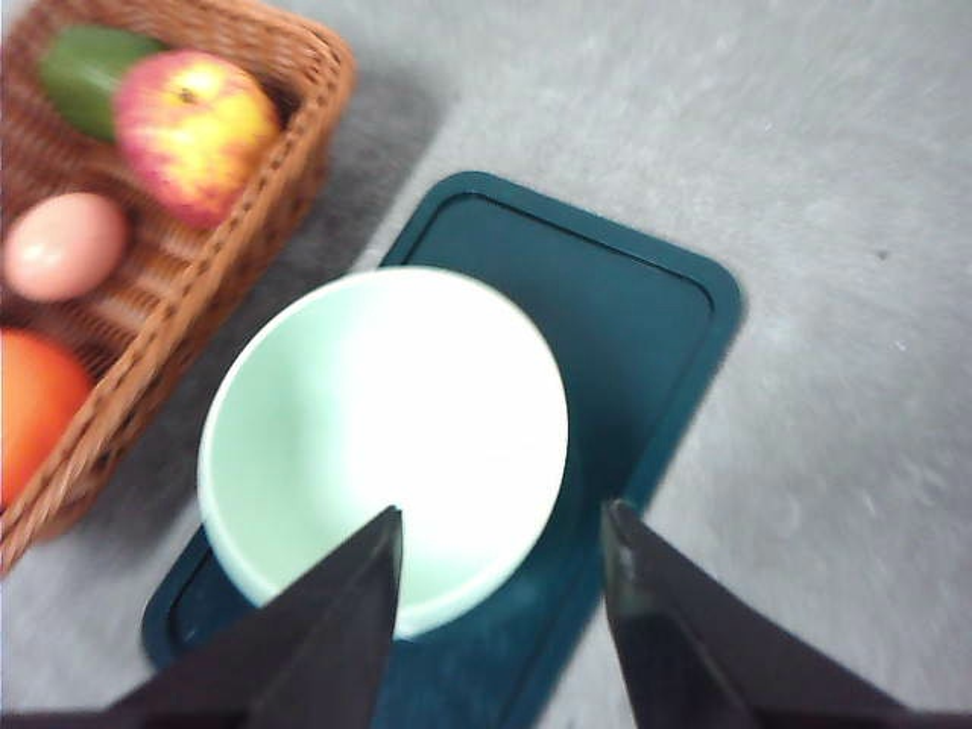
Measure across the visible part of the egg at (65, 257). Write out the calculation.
Real size ≈ 5.0 cm
Edges: (65, 195), (65, 301)
Size in the image = 301 − 195 = 106 px
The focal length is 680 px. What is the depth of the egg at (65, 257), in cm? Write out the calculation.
Distance = focal length × real size / size in the image = 680 × 5.0 / 106 = 32.1 cm
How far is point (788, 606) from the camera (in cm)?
26.0
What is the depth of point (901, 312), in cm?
29.5
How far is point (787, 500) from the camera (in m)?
0.274
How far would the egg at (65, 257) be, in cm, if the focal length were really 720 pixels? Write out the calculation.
Distance = focal length × real size / size in the image = 720 × 5.0 / 106 = 34.0 cm
